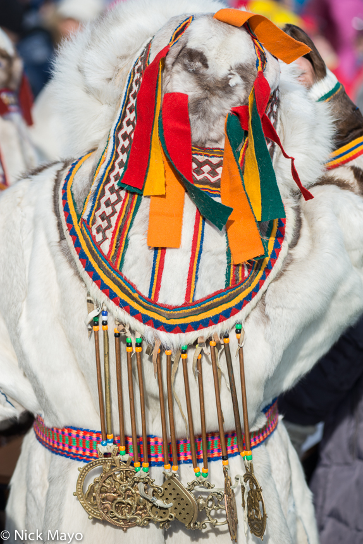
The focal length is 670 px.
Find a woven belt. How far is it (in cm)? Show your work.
Pixel: (90, 440)
Edge pixels: (41, 442), (274, 429)
Size in pixels = √((274 − 41)² + (442 − 429)²) = 233 px
Actual size ≈ 43.6 cm
Distance = focal length × actual size ÷ size in pixels = 670 × 43.6 ÷ 233 = 125.4 cm
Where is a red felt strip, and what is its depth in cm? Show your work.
Pixel: (143, 125)
Edge pixels: (132, 186), (166, 45)
Size in pixels = √((166 − 132)² + (186 − 45)²) = 145 px
Actual size ≈ 25.7 cm
Distance = focal length × actual size ÷ size in pixels = 670 × 25.7 ÷ 145 = 118.8 cm
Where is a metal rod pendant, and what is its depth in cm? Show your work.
Pixel: (141, 398)
Edge pixels: (138, 338), (145, 462)
Size in pixels = √((145 − 138)² + (462 − 338)²) = 124 px
Actual size ≈ 21.4 cm
Distance = focal length × actual size ÷ size in pixels = 670 × 21.4 ÷ 124 = 115.6 cm
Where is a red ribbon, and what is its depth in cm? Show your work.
Pixel: (268, 124)
Edge pixels: (255, 79), (305, 199)
Size in pixels = √((305 − 255)² + (199 − 79)²) = 130 px
Actual size ≈ 22.7 cm
Distance = focal length × actual size ÷ size in pixels = 670 × 22.7 ÷ 130 = 117.0 cm
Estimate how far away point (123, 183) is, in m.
1.20
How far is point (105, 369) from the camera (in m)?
1.18
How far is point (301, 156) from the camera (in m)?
1.28
